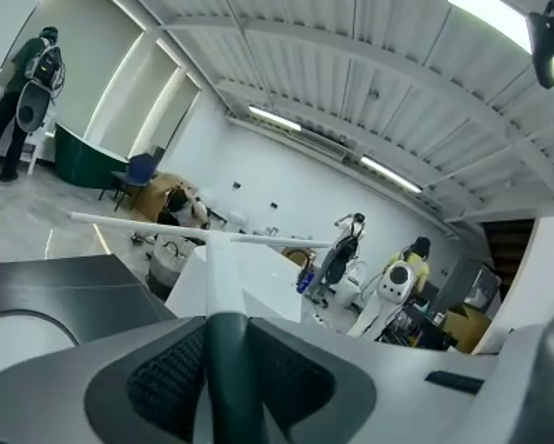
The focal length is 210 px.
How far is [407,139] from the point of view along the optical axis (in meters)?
2.902

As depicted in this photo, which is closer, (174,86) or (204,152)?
(174,86)

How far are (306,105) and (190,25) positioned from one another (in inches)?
88.47

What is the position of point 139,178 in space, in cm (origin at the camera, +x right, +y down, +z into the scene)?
(-179.2, -58.1, 233.2)

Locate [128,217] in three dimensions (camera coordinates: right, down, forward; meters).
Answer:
(-1.797, -0.050, 2.138)

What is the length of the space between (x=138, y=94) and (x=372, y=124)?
3.844 metres

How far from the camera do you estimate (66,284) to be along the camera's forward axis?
224 millimetres

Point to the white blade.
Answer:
[210, 237]

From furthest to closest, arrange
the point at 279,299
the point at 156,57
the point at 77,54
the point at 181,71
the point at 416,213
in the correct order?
1. the point at 416,213
2. the point at 181,71
3. the point at 156,57
4. the point at 77,54
5. the point at 279,299

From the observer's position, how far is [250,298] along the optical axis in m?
1.062

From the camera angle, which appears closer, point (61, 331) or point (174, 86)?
point (61, 331)

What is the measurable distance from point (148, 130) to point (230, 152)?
87.39 inches

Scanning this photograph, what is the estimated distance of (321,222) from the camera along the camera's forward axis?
4734 millimetres

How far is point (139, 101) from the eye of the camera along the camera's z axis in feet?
8.952

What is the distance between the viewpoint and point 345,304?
432.9 centimetres

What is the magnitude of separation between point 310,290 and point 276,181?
254.0 cm

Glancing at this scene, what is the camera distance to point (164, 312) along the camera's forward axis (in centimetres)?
33.5

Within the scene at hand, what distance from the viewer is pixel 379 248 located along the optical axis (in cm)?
463.0
